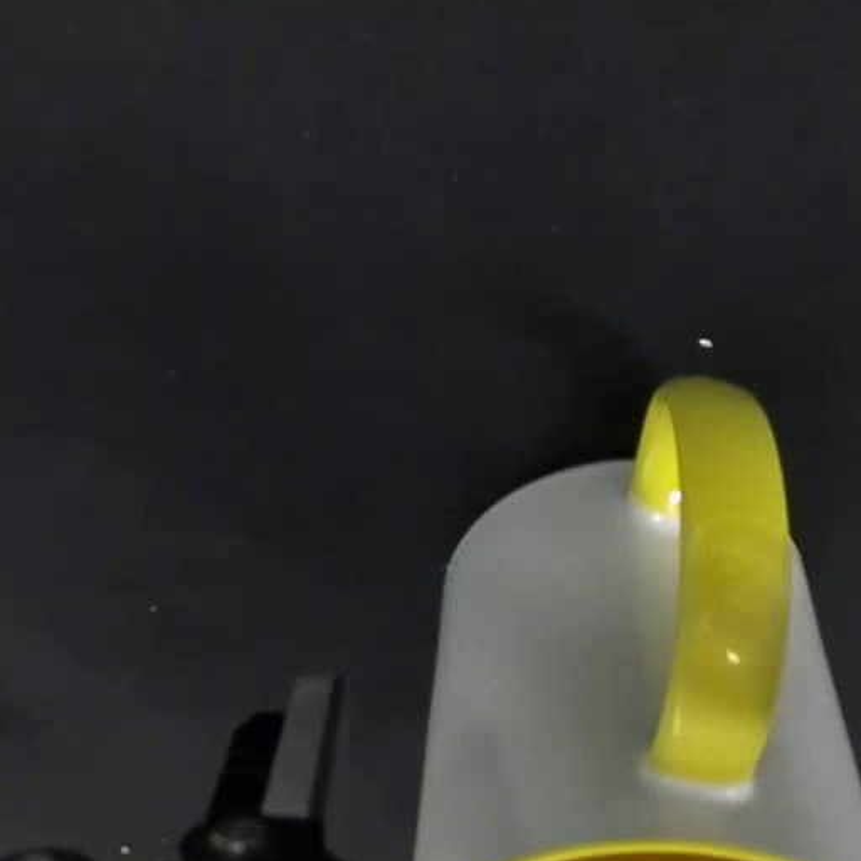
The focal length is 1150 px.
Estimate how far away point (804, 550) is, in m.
0.25
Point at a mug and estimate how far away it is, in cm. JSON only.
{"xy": [641, 826], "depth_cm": 16.8}
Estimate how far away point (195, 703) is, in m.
0.30
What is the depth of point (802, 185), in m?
0.20
